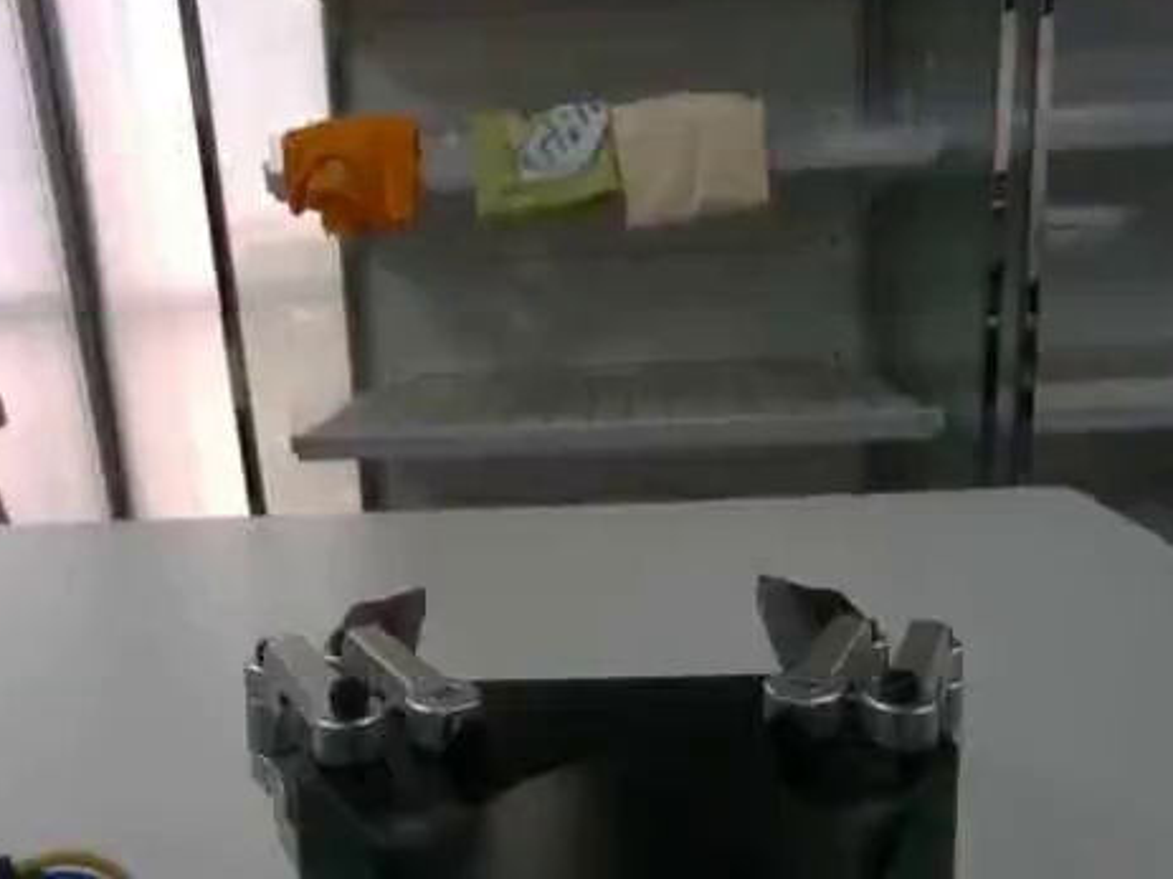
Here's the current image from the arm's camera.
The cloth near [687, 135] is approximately 18.9 cm in width.
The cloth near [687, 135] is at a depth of 108.5 cm.
